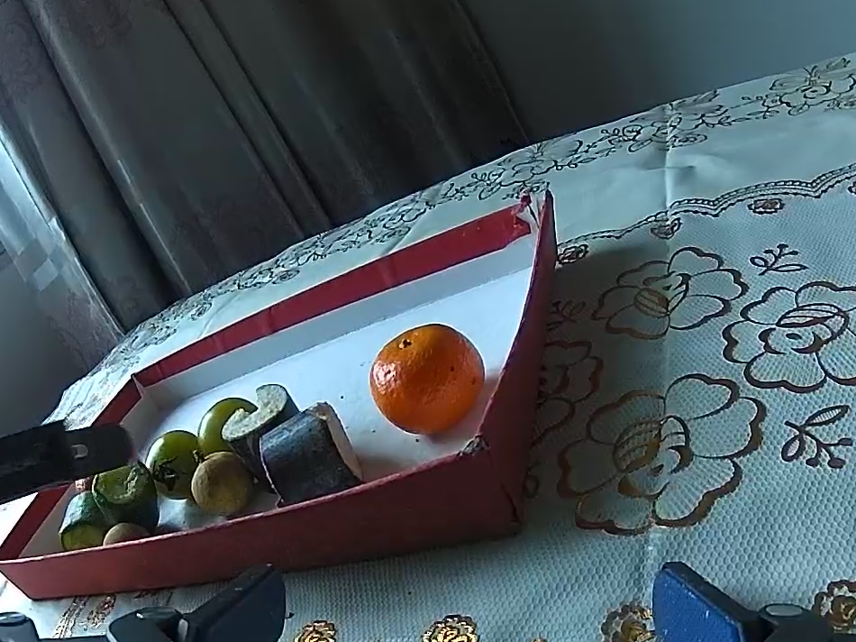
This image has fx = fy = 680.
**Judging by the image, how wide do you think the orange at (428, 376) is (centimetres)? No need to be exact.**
4 centimetres

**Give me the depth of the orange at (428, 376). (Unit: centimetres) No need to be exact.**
25 centimetres

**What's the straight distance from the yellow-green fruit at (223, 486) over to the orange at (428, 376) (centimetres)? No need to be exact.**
11 centimetres

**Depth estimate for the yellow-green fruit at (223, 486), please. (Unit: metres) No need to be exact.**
0.28 metres

